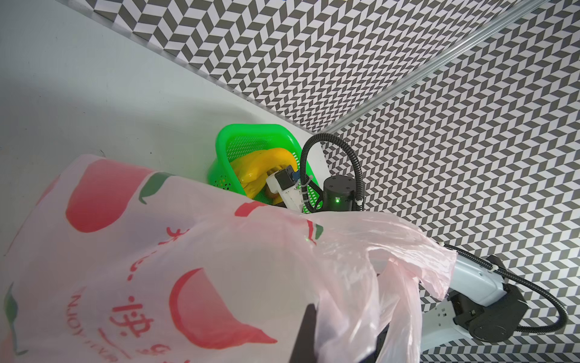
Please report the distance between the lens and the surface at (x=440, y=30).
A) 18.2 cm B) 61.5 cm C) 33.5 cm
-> B
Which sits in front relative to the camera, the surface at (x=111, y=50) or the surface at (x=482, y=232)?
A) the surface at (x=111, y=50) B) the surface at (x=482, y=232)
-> A
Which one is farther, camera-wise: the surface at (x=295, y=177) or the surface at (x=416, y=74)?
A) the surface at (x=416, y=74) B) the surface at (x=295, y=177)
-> A
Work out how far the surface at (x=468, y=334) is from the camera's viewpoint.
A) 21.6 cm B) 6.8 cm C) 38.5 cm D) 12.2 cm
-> C
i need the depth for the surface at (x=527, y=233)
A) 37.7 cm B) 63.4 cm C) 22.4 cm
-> B
